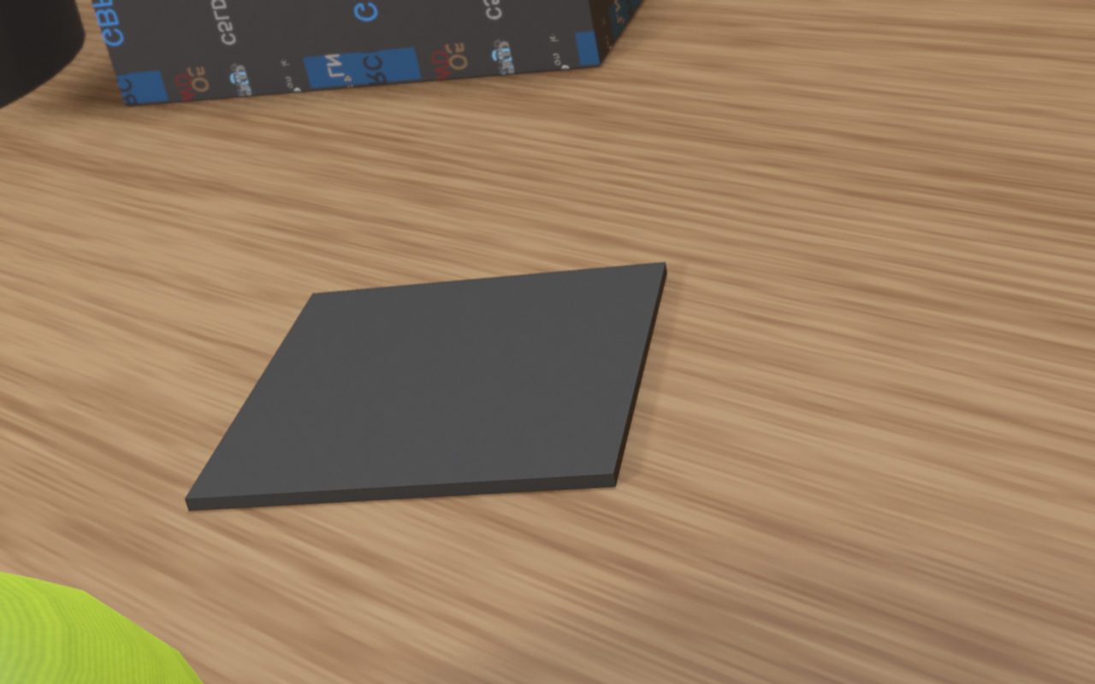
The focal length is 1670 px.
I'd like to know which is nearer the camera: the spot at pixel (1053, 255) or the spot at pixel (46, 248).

the spot at pixel (1053, 255)

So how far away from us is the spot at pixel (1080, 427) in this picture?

29.5 centimeters

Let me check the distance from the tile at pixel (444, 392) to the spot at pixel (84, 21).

39.6 centimeters

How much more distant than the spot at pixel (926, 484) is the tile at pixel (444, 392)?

5.4 centimeters

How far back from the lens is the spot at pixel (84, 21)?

67.5 centimeters

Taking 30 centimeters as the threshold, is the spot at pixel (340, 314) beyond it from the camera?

yes

